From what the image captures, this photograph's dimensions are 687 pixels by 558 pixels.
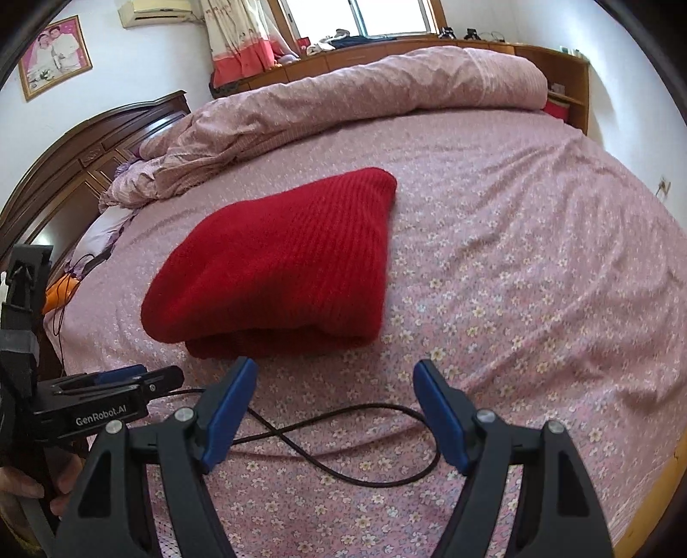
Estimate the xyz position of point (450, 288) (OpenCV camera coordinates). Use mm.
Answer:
(105, -5, 219)

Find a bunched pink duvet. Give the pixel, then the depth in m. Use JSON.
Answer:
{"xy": [344, 102], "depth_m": 0.538}

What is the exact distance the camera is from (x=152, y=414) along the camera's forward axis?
0.218 metres

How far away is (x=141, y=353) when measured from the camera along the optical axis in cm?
28.3

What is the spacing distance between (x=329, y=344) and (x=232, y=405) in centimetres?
10.4

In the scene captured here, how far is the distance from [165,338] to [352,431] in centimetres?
17.8

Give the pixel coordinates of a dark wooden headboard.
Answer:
(64, 171)

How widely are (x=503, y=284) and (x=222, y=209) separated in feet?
0.972

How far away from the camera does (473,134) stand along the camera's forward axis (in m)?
0.408

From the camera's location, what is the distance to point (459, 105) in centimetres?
52.6

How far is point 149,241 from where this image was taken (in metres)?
0.523

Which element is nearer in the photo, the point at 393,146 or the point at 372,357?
the point at 372,357

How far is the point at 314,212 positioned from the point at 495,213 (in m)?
0.210

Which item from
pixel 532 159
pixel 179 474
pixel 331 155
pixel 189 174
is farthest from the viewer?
pixel 189 174

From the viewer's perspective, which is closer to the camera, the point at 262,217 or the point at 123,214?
the point at 262,217

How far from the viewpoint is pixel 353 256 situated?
16.3 centimetres

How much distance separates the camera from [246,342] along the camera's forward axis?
0.697 feet

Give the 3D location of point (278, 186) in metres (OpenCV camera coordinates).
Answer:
(-0.103, -0.206, 0.469)

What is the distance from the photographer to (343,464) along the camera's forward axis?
17.4 centimetres
